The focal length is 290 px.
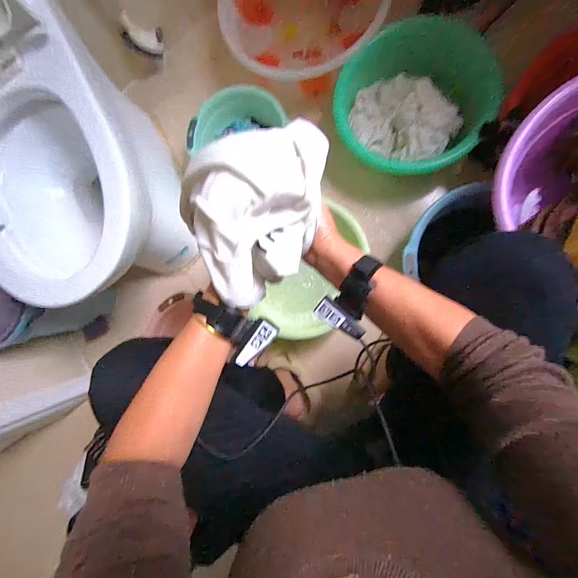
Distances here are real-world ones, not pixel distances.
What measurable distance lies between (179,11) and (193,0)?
0.047m

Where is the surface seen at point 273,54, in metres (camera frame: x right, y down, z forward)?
(-0.039, -0.613, 0.751)

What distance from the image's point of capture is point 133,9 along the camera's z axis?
27.70 inches

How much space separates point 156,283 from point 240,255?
25.49 inches

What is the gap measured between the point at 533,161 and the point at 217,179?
0.588m

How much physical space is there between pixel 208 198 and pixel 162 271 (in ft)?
2.103

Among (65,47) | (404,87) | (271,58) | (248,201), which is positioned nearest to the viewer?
(248,201)

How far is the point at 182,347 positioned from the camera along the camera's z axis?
33.4cm

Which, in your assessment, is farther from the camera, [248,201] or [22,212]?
[22,212]

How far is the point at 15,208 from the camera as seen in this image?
22.38 inches

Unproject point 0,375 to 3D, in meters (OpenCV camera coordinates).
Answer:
(-0.676, 0.202, 0.674)

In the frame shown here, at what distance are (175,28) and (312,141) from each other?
795 mm

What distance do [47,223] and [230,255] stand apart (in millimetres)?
538

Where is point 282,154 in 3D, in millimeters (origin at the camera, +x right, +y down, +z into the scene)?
(-7, -142, 303)

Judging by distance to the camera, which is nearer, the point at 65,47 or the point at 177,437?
the point at 177,437

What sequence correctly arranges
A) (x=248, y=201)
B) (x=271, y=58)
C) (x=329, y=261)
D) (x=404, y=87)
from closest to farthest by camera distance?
(x=248, y=201)
(x=329, y=261)
(x=404, y=87)
(x=271, y=58)

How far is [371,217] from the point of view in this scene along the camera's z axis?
0.765m

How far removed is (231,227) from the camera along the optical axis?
0.992 feet

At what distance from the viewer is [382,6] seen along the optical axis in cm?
65.6

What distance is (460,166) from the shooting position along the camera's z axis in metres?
0.721

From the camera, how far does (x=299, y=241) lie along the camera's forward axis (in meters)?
0.341

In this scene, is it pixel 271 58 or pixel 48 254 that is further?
pixel 271 58

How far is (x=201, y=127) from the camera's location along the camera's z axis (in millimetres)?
749
